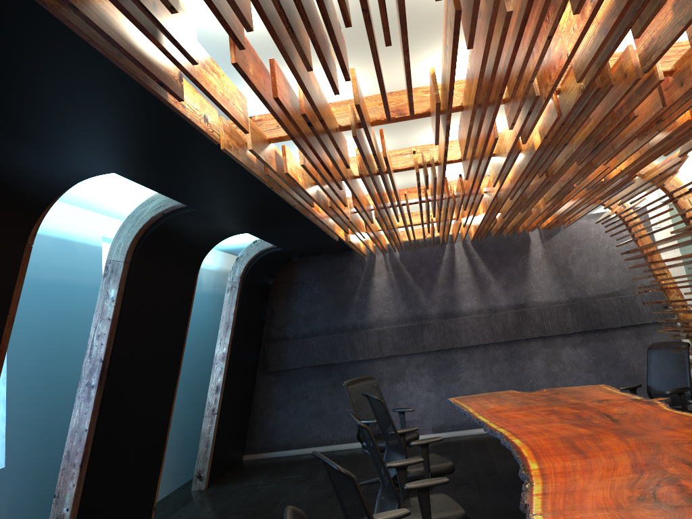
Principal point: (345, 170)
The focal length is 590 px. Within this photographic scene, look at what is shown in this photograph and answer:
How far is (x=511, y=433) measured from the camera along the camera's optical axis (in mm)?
4865

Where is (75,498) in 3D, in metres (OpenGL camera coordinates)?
(-2.24, -2.71, -4.90)

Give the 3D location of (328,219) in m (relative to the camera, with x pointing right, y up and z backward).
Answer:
(-0.20, -0.54, -6.61)

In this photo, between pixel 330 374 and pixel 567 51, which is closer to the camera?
pixel 567 51

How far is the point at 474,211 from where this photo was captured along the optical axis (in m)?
6.91

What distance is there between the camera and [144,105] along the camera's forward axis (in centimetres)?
302

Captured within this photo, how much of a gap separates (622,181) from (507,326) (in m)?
3.96

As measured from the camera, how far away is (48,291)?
19.9 ft

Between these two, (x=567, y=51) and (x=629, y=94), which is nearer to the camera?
(x=567, y=51)

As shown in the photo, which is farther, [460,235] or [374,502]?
[460,235]

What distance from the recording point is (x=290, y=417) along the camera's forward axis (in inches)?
375

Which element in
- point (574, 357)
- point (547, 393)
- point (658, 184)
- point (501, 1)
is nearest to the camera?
point (501, 1)

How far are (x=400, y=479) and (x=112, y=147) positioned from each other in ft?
10.3

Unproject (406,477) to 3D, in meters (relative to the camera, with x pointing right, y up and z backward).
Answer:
(0.45, -2.28, -4.40)

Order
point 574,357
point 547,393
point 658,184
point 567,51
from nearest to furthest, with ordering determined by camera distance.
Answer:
point 567,51 < point 658,184 < point 547,393 < point 574,357

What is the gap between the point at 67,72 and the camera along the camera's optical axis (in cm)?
257

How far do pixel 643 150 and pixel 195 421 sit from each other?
24.5ft

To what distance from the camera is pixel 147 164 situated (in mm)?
3933

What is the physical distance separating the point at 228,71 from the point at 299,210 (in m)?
1.86

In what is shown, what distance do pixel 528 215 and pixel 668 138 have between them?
3148 millimetres

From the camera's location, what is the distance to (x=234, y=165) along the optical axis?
13.8 feet

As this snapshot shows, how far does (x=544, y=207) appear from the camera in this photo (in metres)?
7.33

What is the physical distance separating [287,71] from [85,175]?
1.52m
